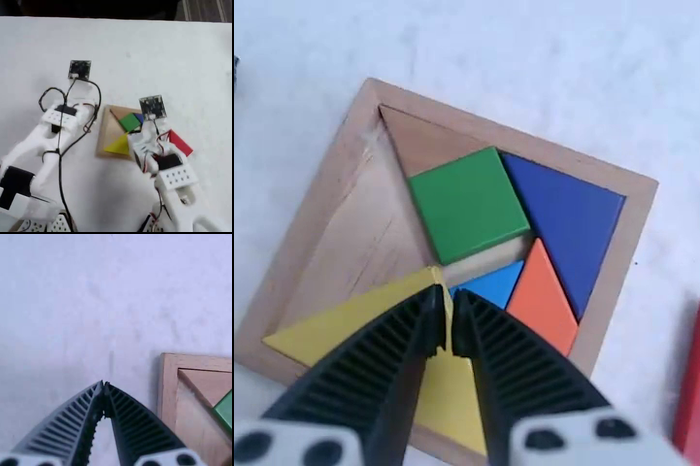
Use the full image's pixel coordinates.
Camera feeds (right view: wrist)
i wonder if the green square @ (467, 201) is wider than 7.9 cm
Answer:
No.
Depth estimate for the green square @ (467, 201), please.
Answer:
16.1 cm.
